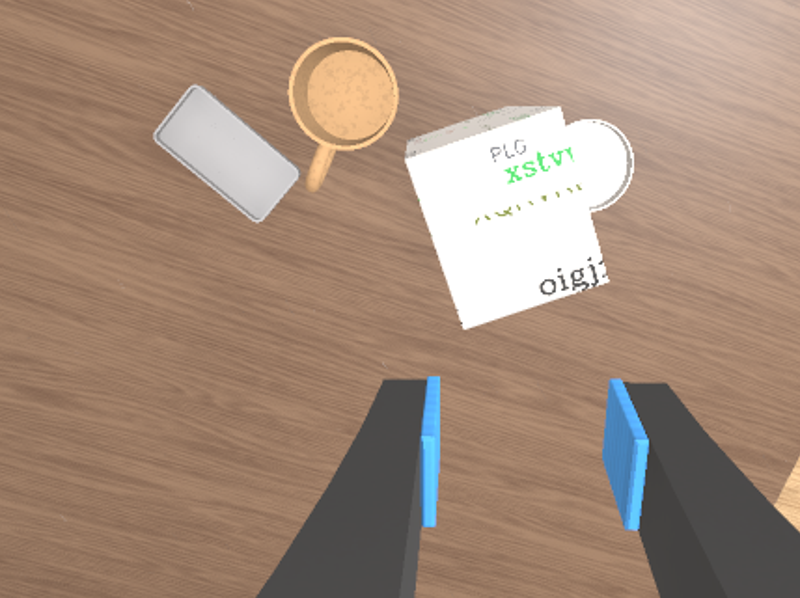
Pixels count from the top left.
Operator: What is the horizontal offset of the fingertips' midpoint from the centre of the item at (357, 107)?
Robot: Roughly 9 cm.
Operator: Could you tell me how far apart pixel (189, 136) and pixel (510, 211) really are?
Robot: Roughly 30 cm.
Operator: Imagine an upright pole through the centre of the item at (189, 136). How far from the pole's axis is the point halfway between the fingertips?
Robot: Roughly 16 cm.
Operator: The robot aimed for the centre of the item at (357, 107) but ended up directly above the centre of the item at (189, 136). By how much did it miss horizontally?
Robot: Roughly 10 cm.
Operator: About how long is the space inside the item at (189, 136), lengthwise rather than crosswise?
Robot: Roughly 10 cm.
